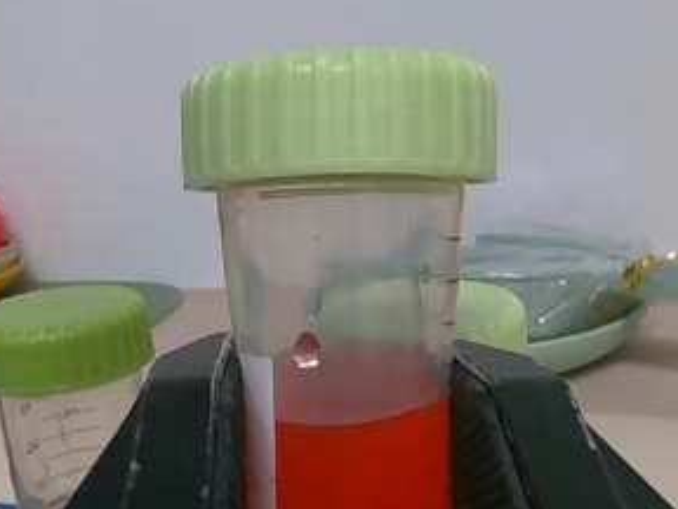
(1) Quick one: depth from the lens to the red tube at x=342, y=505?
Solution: 9.0 cm
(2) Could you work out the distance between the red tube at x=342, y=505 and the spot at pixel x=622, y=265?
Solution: 37.2 cm
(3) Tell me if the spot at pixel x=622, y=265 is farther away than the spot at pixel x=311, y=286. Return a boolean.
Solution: True
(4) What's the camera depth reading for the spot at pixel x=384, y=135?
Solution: 8.2 cm
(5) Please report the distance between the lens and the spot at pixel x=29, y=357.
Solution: 14.5 cm
